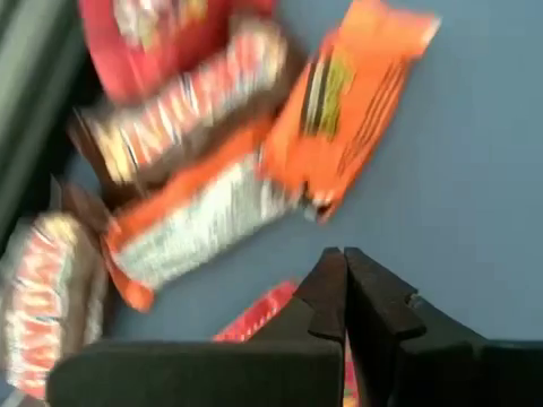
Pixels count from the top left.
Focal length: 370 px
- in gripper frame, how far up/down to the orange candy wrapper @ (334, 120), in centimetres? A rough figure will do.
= 4 up
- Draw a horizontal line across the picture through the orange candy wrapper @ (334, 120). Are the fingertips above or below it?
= below
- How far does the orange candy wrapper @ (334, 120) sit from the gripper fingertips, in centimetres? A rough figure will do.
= 5
